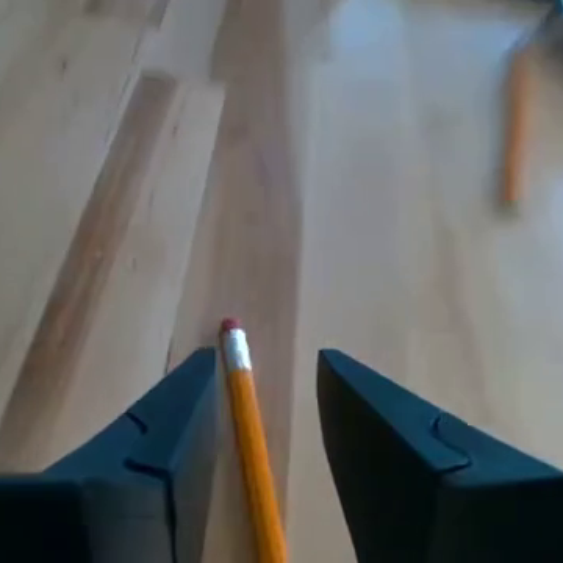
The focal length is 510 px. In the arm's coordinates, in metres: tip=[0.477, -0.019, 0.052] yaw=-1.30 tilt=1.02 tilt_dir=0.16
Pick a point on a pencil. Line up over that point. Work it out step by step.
Pencil: pixel (254, 438)
Spot straight below the gripper: (228, 453)
Gap right in the image: about 0.008 m
Gap up in the image: about 0.005 m
Image right, in the arm's axes = (cos(yaw), sin(yaw)) = (cos(-1.30), sin(-1.30)) = (0.267, -0.964)
Image up, in the arm's axes = (-sin(yaw), cos(yaw)) = (0.964, 0.267)
Move = gap right * image right + gap up * image up = 0.008 * (0.267, -0.964) + 0.005 * (0.964, 0.267) = (0.007, -0.006) m
Target = tip + move = (0.477, -0.019) + (0.007, -0.006) = (0.484, -0.025) m
Distance to move = sqrt(0.007^2 + (-0.006)^2) = 0.009 m
Lined up before the move (within 0.02 m)? 0.009 < 0.02, so yes
